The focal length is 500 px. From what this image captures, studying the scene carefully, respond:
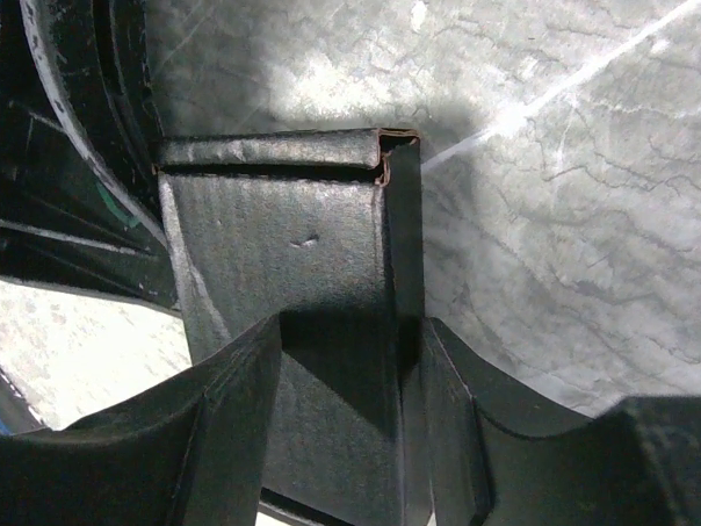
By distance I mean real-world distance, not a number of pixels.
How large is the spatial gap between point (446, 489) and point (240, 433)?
40 mm

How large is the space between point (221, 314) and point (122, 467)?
0.365ft

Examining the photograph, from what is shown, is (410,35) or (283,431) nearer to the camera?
(410,35)

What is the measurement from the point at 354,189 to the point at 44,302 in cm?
24.2

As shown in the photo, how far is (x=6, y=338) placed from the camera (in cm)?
33.3

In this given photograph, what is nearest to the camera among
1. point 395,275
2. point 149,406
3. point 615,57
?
point 149,406

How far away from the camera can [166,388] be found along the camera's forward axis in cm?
9.3

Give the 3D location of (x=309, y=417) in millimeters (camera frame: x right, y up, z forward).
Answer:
(-13, -48, 155)

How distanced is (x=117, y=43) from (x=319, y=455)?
137mm

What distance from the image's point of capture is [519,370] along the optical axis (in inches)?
5.57

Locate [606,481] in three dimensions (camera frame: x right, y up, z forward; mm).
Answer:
(19, -17, 37)

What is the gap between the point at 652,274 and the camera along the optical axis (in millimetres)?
115

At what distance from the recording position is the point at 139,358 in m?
0.250

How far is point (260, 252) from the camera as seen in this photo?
0.472 ft

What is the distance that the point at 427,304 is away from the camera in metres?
0.151

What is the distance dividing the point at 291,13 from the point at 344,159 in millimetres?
53

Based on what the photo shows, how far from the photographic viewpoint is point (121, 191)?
150 millimetres

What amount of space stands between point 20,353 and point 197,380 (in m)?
0.299

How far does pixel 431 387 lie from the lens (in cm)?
11.5

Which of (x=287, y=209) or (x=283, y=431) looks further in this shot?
(x=283, y=431)

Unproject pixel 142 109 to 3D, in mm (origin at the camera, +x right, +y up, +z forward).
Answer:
(-66, 49, 162)

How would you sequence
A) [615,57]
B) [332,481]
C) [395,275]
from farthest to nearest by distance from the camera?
1. [332,481]
2. [395,275]
3. [615,57]

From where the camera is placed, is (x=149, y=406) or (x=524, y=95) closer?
(x=149, y=406)
